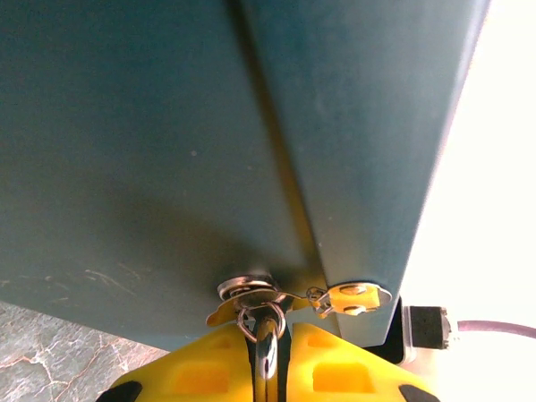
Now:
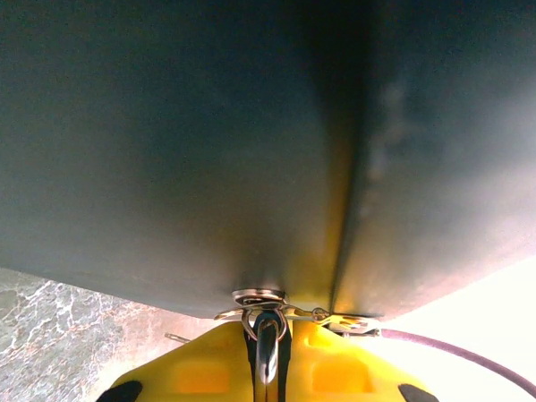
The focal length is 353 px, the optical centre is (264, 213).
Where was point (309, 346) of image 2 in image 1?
moved
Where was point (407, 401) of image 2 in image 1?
on the gripper
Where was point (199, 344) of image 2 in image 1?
on the gripper
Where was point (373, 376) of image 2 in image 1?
on the gripper
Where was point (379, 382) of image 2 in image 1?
on the gripper
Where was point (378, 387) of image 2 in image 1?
on the gripper
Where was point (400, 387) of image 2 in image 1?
on the gripper
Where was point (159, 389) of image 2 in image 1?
on the gripper
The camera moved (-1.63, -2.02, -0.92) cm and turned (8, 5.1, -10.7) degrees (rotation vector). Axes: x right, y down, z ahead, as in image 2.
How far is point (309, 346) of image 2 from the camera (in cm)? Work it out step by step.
In image 1: it moved, so can't triangulate
Depth ≈ 7.8 cm
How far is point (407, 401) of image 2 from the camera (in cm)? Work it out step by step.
In image 1: it moves with the camera, so can't triangulate
Depth ≈ 5.7 cm
